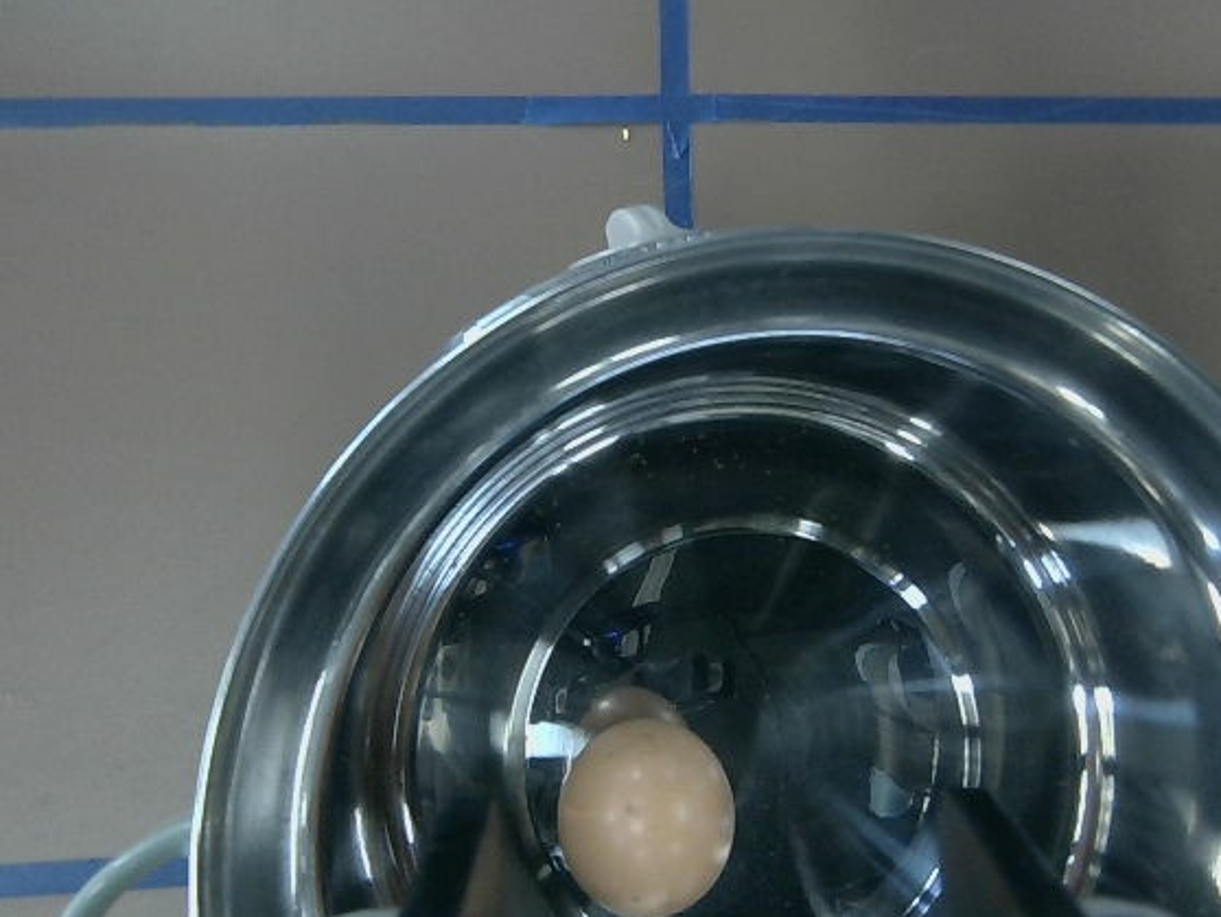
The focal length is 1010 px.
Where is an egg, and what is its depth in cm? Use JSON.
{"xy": [646, 819], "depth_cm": 23.3}
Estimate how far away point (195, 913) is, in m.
0.182
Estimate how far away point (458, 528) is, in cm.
22.3
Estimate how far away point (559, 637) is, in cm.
28.0
